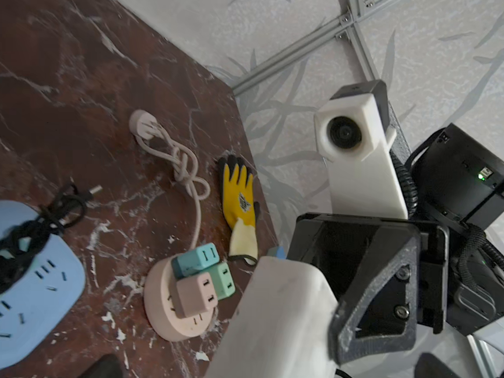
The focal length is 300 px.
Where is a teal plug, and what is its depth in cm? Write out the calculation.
Location: (221, 275)
Edges: (216, 264), (228, 296)
Size in the image = sqrt((228 - 216)^2 + (296 - 264)^2) = 34 px
Physical size: about 4.2 cm
Depth = focal length * physical size / size in the image = 300 * 4.2 / 34 = 37.1 cm
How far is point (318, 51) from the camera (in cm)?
83.5
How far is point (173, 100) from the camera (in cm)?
56.0
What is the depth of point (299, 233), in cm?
19.5
